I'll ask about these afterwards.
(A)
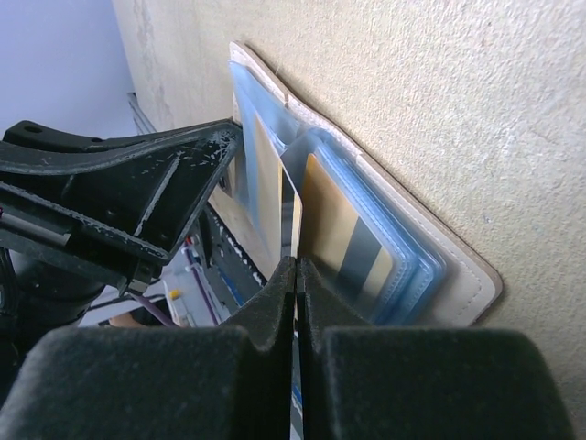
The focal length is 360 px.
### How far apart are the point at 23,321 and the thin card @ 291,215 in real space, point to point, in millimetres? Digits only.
172

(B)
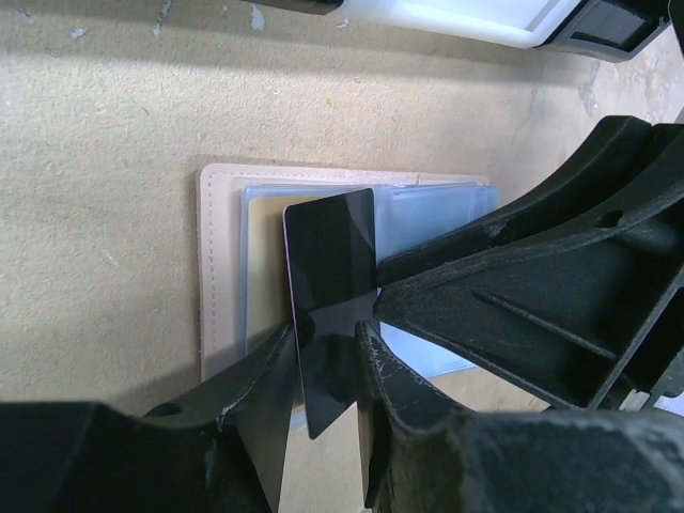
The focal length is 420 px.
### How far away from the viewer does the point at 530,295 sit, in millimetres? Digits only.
142

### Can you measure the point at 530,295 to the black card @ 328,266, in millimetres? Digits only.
73

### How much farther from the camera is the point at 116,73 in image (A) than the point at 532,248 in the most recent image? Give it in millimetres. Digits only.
449

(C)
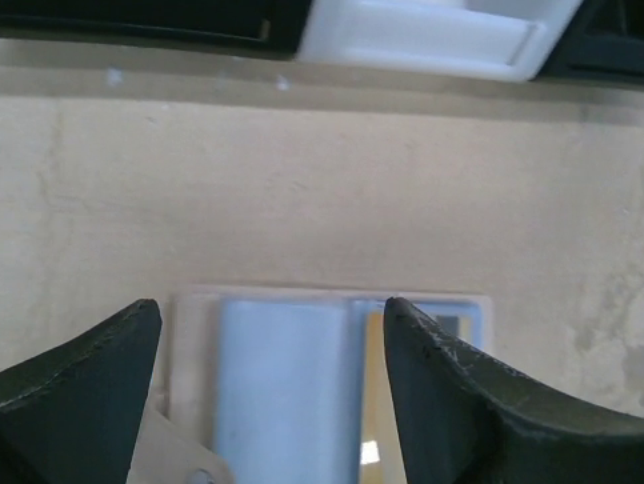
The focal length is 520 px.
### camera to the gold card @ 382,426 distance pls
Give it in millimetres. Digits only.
227

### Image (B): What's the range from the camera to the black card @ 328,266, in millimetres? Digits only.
160

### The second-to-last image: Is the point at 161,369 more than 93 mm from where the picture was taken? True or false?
True.

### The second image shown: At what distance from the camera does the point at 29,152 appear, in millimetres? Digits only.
101

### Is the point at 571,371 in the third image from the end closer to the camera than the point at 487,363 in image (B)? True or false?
True.

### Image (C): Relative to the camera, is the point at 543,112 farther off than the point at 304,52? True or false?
True.

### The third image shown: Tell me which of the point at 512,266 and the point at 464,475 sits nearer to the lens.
point at 464,475

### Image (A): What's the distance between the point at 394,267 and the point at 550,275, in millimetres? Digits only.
40

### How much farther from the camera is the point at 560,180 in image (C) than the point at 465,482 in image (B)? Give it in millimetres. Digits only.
263

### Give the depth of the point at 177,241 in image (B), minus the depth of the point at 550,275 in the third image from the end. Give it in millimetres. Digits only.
50

